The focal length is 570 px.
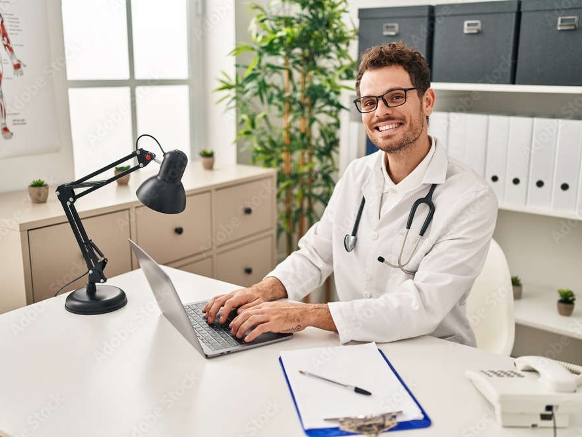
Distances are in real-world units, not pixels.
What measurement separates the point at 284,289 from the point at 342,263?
219mm

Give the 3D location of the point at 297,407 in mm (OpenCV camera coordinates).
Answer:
(13, 366, 1110)

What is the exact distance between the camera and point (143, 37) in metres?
3.02

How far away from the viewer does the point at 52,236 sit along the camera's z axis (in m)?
2.01

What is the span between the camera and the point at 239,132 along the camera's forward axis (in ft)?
10.6

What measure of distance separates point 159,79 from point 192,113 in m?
0.31

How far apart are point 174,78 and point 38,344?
2140mm

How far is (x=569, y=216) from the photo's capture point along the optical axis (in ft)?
7.58

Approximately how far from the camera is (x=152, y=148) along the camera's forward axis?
3.18 m

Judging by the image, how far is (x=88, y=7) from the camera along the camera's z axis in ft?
8.84

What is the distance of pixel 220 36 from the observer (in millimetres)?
3300

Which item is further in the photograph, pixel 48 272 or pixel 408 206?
pixel 48 272

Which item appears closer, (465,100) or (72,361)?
(72,361)

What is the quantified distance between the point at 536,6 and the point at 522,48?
0.16 m

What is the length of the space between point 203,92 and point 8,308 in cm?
179

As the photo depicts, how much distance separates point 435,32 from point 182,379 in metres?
1.95

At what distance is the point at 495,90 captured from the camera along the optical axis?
2367mm

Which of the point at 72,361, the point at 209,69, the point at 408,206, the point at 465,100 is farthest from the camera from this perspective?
the point at 209,69

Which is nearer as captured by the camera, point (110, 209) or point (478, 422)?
point (478, 422)

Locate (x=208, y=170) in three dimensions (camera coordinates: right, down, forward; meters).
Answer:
(-0.42, -0.25, 2.96)

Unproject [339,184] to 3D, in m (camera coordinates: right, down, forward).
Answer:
(0.16, -0.11, 1.92)

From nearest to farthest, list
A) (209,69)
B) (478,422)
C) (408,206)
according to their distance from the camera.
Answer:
(478,422)
(408,206)
(209,69)

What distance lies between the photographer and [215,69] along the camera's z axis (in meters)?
3.35
